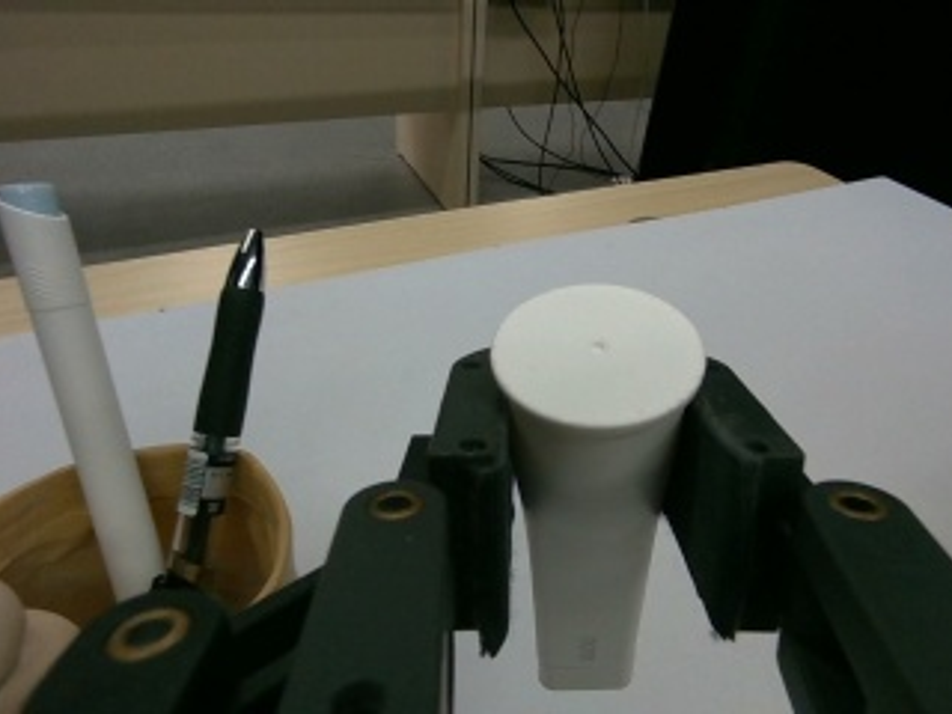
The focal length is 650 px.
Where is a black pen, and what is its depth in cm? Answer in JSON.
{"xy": [236, 325], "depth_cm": 16.8}
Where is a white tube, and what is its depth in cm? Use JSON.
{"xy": [31, 215], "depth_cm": 14.0}
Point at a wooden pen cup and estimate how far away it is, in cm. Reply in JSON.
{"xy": [31, 531], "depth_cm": 16.1}
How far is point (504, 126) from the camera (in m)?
2.106
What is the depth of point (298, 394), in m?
0.307
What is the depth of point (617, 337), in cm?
8.9
